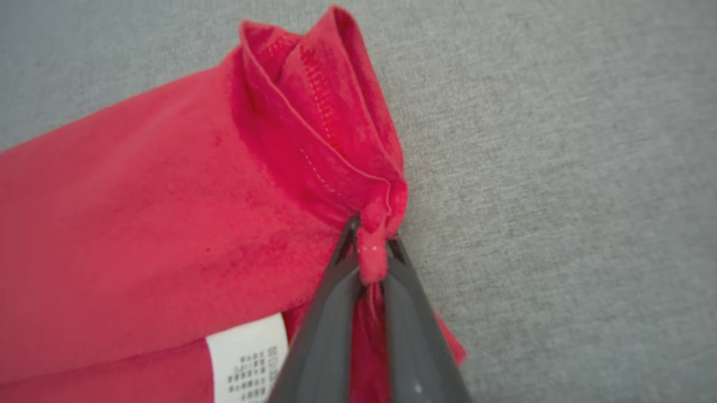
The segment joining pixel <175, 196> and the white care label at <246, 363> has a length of 6.0 cm.
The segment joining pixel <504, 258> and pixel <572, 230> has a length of 2.4 cm.
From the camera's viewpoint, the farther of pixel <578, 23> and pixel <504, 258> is pixel <578, 23>.
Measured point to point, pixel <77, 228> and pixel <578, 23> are 21.3 cm apart.
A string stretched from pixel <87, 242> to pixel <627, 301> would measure 18.2 cm.
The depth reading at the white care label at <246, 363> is 8.3 cm.
